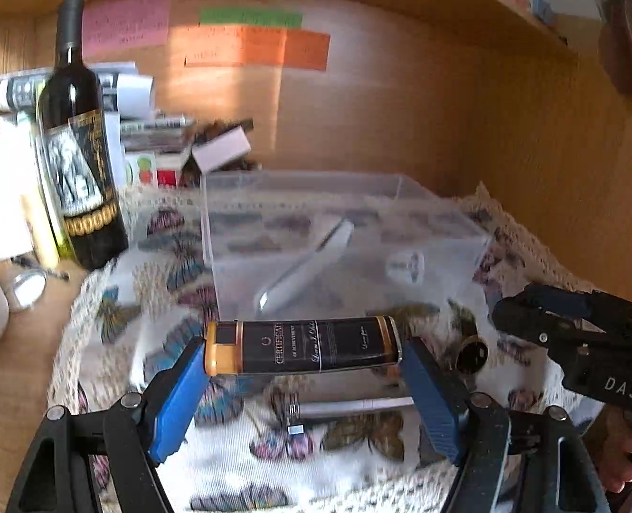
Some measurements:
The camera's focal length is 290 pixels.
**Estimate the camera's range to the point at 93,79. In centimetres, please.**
17.2 centimetres

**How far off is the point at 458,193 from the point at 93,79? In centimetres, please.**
62.7 centimetres

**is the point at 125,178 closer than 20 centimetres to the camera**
no

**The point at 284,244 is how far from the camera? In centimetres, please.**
32.1 centimetres

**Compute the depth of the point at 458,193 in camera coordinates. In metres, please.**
0.547 metres

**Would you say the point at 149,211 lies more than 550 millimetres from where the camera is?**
no

